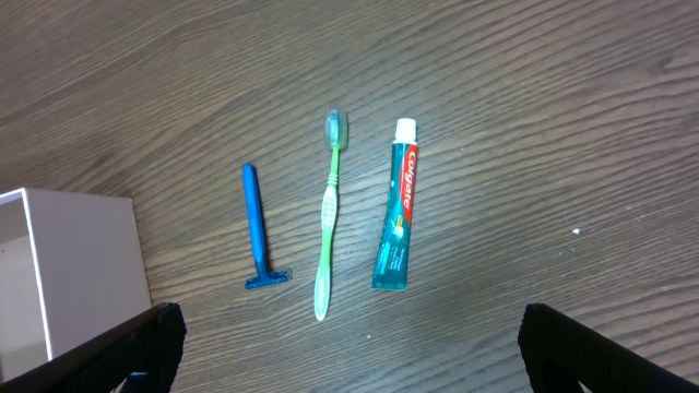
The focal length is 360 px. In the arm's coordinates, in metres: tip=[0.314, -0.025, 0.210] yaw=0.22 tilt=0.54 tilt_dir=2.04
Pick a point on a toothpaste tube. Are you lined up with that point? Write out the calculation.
Toothpaste tube: pixel (389, 280)
Spot straight below the gripper: (383, 260)
Offset right in the picture ≈ 0.005 m
Offset up in the picture ≈ -0.016 m
Picture right, in the arm's axes = (cos(yaw), sin(yaw)) = (cos(0.22), sin(0.22)) = (0.976, 0.218)
Picture up, in the arm's axes = (-sin(yaw), cos(yaw)) = (-0.218, 0.976)
Move = offset right × picture right + offset up × picture up = 0.005 × (0.976, 0.218) + (-0.016) × (-0.218, 0.976) = (0.008, -0.015) m
New position = tip + move = (0.314, -0.025) + (0.008, -0.015) = (0.322, -0.040) m
Length of the move = √(0.008² + (-0.015)²) = 0.017 m
Lined up (within 0.02 m)? 0.017 < 0.02, so yes
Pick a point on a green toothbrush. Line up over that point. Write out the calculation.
Green toothbrush: pixel (335, 123)
Spot straight below the gripper: (383, 260)
Offset right in the picture ≈ -0.042 m
Offset up in the picture ≈ 0.119 m
Picture right, in the arm's axes = (cos(yaw), sin(yaw)) = (cos(0.22), sin(0.22)) = (0.976, 0.218)
Picture up, in the arm's axes = (-sin(yaw), cos(yaw)) = (-0.218, 0.976)
Move = offset right × picture right + offset up × picture up = -0.042 × (0.976, 0.218) + 0.119 × (-0.218, 0.976) = (-0.067, 0.107) m
New position = tip + move = (0.314, -0.025) + (-0.067, 0.107) = (0.247, 0.082) m
Length of the move = √((-0.067)² + 0.107²) = 0.126 m
Lined up already (within 0.02 m)? 0.126 ≥ 0.02, so no
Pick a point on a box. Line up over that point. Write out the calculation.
Box: pixel (73, 283)
Spot straight below the gripper: (383, 260)
Offset right in the picture ≈ -0.251 m
Offset up in the picture ≈ -0.020 m
Picture right, in the arm's axes = (cos(yaw), sin(yaw)) = (cos(0.22), sin(0.22)) = (0.976, 0.218)
Picture up, in the arm's axes = (-sin(yaw), cos(yaw)) = (-0.218, 0.976)
Move = offset right × picture right + offset up × picture up = -0.251 × (0.976, 0.218) + (-0.020) × (-0.218, 0.976) = (-0.241, -0.074) m
New position = tip + move = (0.314, -0.025) + (-0.241, -0.074) = (0.073, -0.099) m
Length of the move = √((-0.241)² + (-0.074)²) = 0.252 m
Lined up already (within 0.02 m)? 0.252 ≥ 0.02, so no
